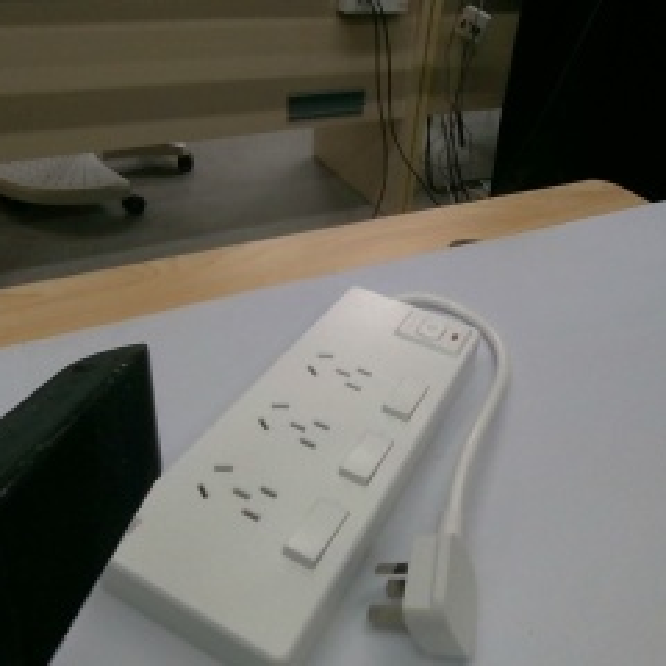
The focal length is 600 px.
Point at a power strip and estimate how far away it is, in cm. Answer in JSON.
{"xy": [242, 548], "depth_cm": 22.9}
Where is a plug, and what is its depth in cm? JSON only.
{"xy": [431, 609], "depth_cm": 20.5}
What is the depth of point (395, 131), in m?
1.644
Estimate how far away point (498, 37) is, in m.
1.592
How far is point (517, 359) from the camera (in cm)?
37.2
